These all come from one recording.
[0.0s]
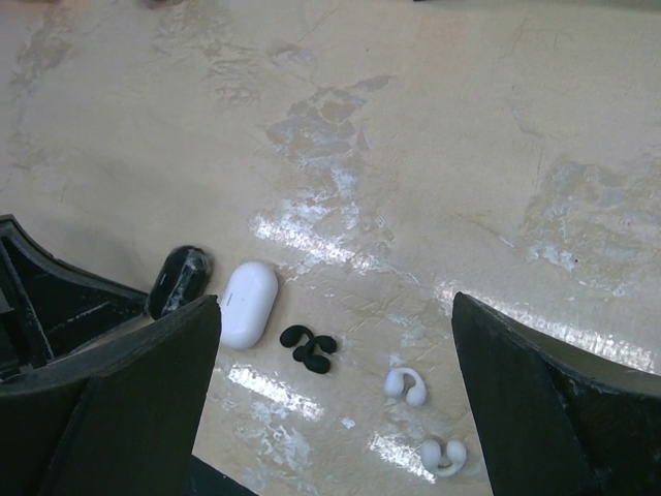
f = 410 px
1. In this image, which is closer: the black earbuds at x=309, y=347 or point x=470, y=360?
point x=470, y=360
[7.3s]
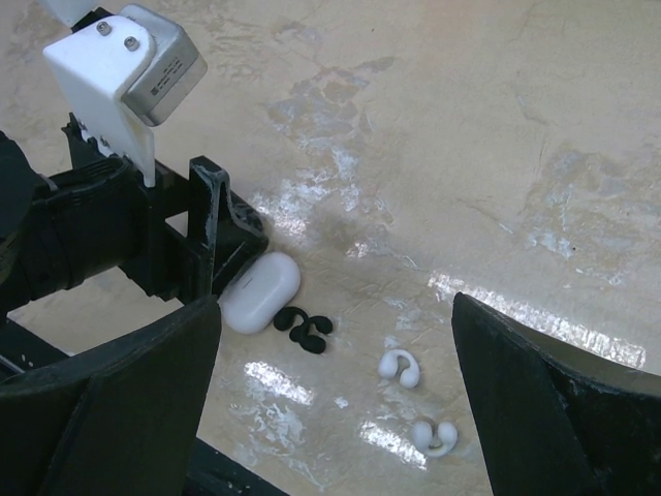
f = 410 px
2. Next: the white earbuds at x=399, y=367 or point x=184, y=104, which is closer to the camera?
the white earbuds at x=399, y=367
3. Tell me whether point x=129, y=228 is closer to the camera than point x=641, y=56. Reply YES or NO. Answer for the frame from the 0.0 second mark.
NO
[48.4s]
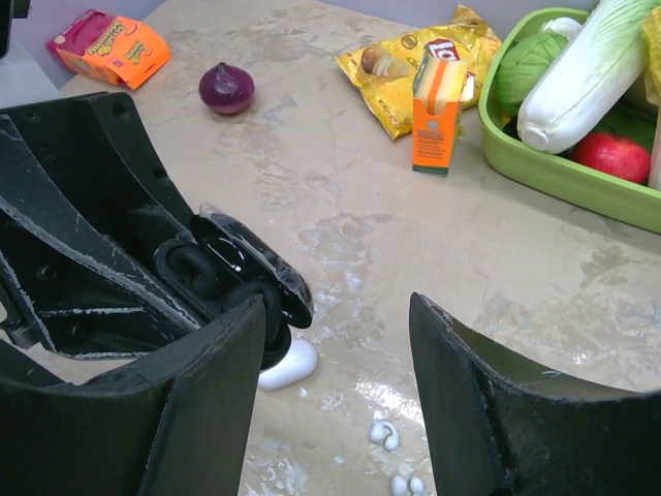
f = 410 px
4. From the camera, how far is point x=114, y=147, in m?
0.174 meters
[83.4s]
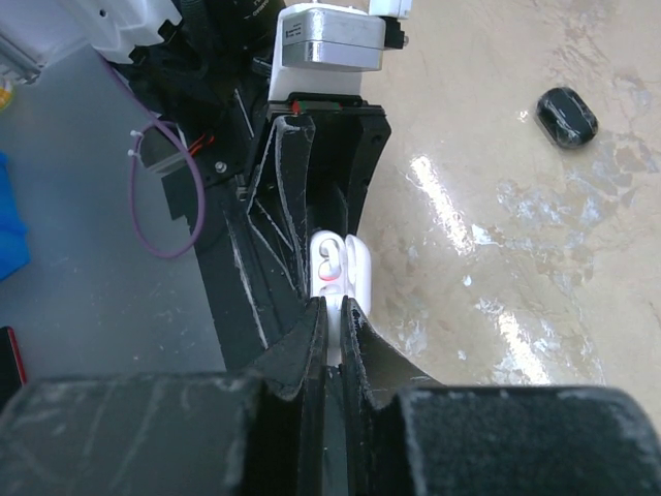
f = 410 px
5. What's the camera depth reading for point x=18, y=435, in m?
0.031 meters
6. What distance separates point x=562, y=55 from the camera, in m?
0.435 meters
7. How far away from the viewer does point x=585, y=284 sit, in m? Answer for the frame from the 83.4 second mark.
0.364 meters
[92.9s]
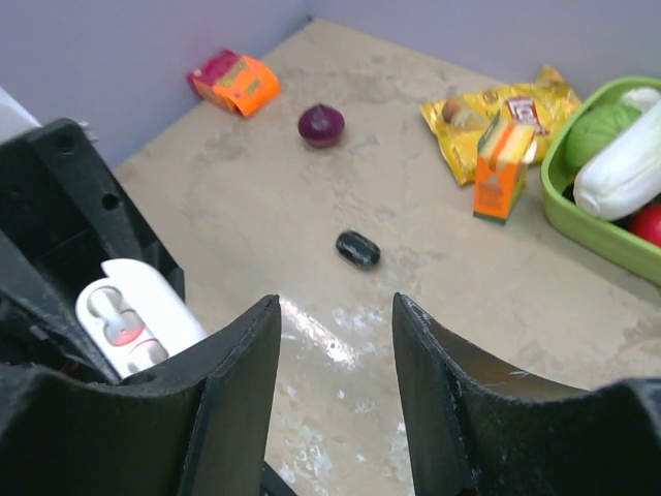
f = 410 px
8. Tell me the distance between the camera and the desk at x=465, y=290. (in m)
0.521 meters
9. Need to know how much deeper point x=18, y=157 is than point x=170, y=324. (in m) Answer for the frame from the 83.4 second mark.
0.145 meters
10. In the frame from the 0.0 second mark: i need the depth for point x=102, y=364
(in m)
0.082 meters
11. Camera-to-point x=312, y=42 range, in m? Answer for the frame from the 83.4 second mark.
0.185 meters
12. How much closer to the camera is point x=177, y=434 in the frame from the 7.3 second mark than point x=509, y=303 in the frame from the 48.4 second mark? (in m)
0.329 meters
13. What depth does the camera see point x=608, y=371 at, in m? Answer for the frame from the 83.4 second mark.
0.340 meters
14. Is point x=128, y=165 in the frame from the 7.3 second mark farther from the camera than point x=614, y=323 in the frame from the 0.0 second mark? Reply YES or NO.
NO
